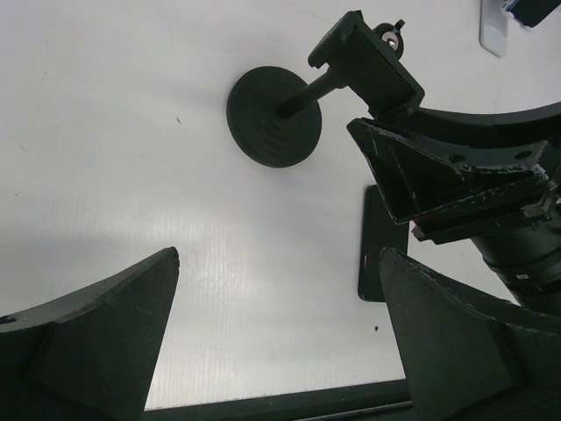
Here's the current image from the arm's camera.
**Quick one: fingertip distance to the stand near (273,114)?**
Roughly 251 mm.

